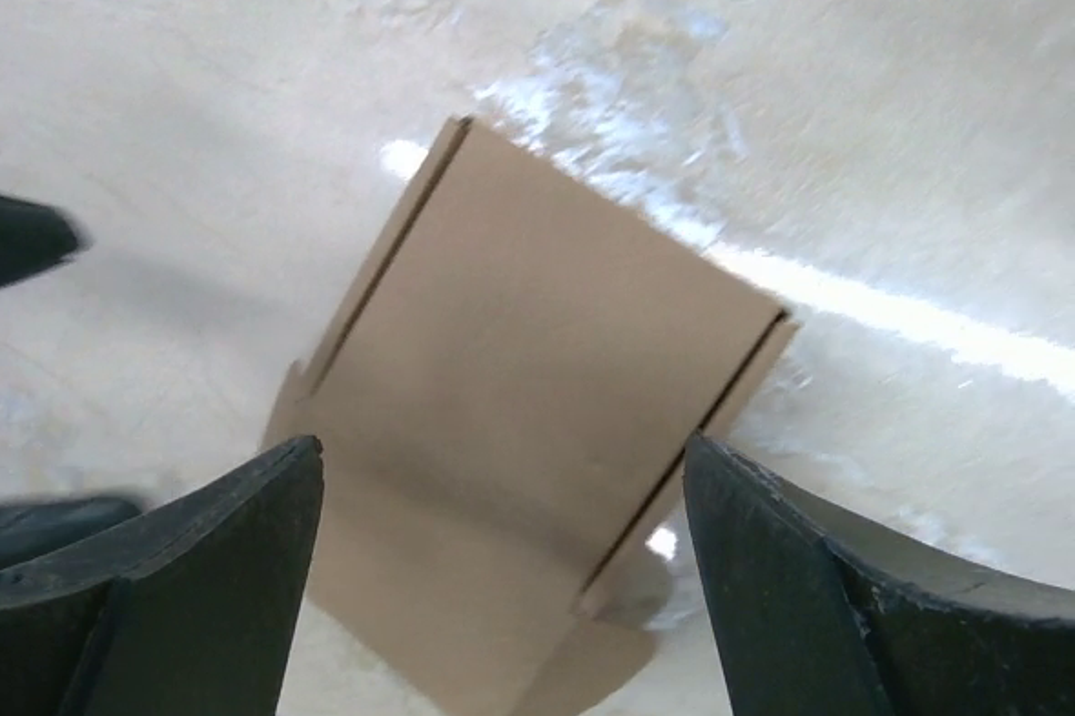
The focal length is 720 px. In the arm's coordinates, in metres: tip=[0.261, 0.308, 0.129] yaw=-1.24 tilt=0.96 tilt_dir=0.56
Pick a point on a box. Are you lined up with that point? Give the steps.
Box: at (522, 359)
Where the gripper would land if it went straight down: (561, 435)
Error right in the picture ≈ -0.011 m
Error up in the picture ≈ 0.021 m
Picture right, in the arm's axes = (cos(yaw), sin(yaw)) = (cos(-1.24), sin(-1.24)) = (0.325, -0.946)
Picture up, in the arm's axes = (-sin(yaw), cos(yaw)) = (0.946, 0.325)
Move = error right · picture right + error up · picture up = -0.011 · (0.325, -0.946) + 0.021 · (0.946, 0.325) = (0.016, 0.017) m
Goal = tip + move = (0.261, 0.308) + (0.016, 0.017) = (0.277, 0.325) m
Length of the move = √(0.016² + 0.017²) = 0.023 m
Lined up (within 0.02 m)? 0.023 ≥ 0.02, so no
